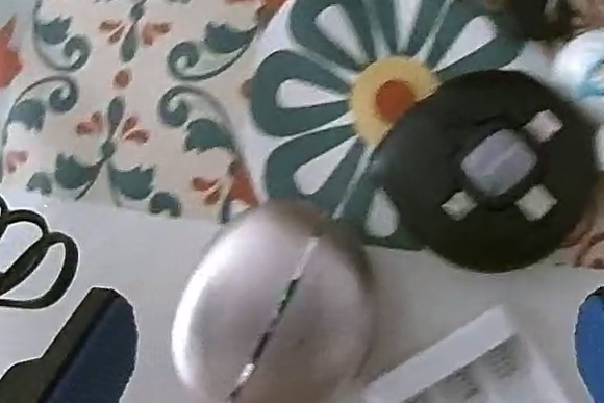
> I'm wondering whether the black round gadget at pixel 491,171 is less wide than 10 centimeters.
yes
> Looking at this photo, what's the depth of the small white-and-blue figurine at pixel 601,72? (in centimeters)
The camera is 16.1 centimeters from the small white-and-blue figurine at pixel 601,72.
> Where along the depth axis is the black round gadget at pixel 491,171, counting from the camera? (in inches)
It's 6.2 inches away.
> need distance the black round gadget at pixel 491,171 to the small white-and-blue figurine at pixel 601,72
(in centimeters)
About 4.1 centimeters, straight-line.
